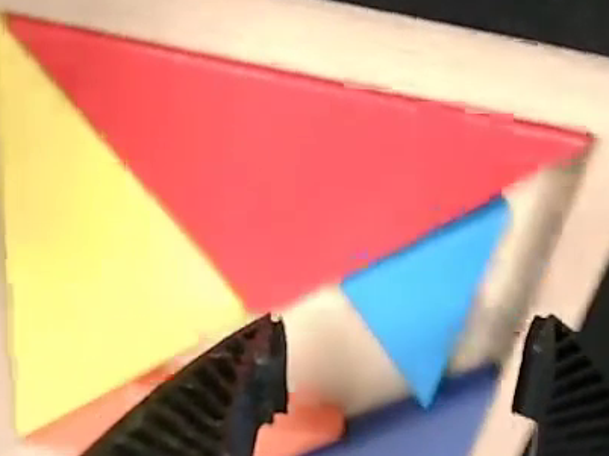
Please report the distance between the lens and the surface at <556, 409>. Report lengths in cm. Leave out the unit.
10.2
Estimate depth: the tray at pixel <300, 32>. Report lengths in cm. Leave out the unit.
11.3
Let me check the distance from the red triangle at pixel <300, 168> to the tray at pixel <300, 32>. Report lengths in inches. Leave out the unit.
0.9
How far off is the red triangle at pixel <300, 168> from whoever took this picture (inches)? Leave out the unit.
4.9
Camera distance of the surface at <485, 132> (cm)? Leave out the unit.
11.8
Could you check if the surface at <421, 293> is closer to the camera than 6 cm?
no
